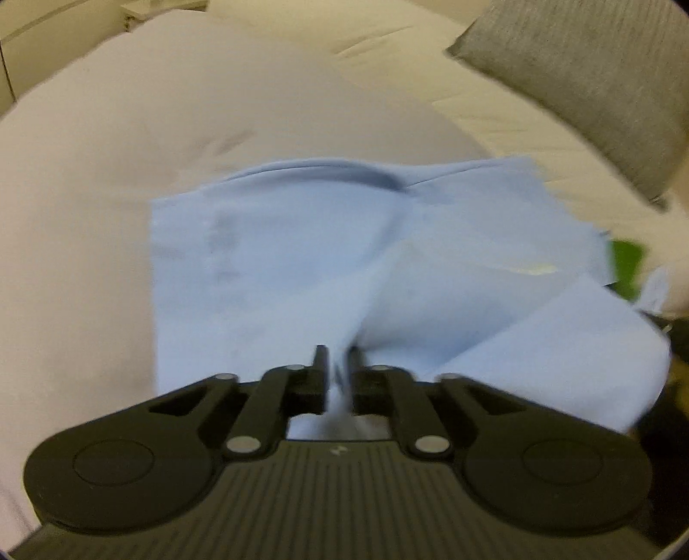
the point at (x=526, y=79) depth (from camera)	31 cm
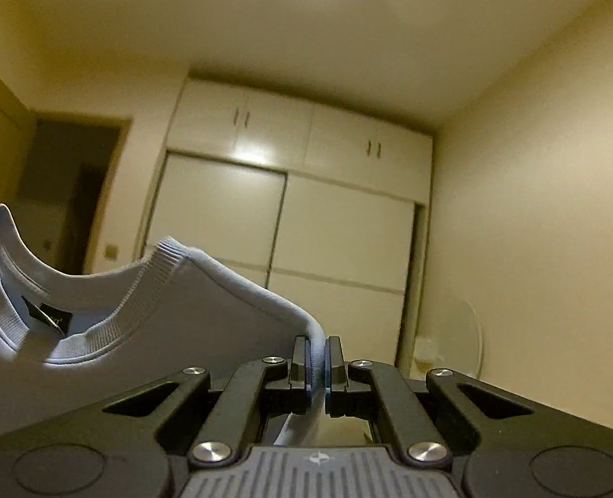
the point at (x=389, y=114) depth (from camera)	246 cm
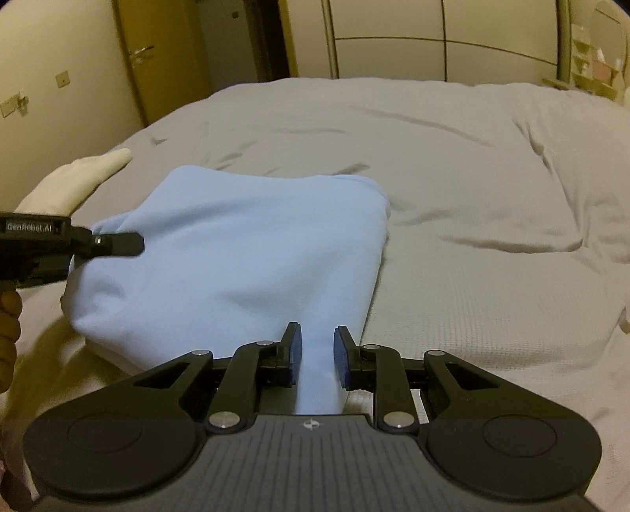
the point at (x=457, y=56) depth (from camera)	142 cm
